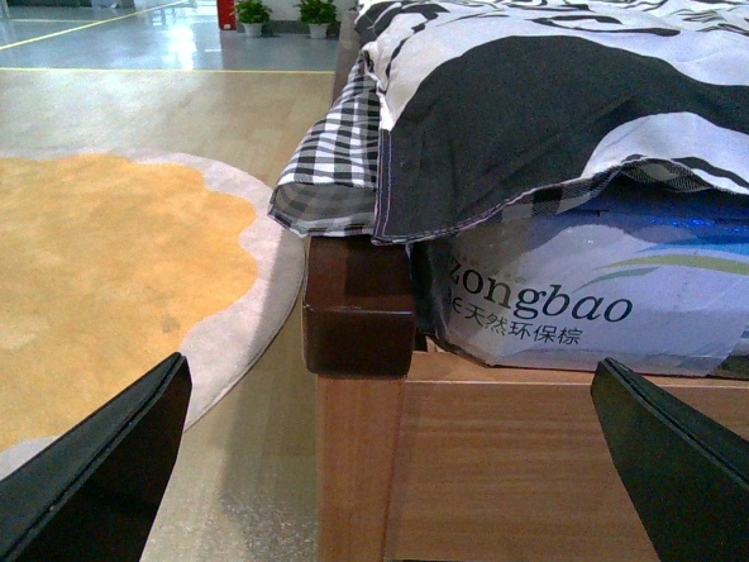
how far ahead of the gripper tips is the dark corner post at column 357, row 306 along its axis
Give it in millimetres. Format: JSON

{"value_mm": 105}

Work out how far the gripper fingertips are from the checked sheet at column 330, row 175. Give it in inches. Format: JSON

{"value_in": 7.4}

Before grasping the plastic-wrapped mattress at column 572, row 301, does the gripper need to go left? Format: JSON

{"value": false}

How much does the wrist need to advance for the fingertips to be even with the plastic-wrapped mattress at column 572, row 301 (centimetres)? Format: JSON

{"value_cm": 11.1}

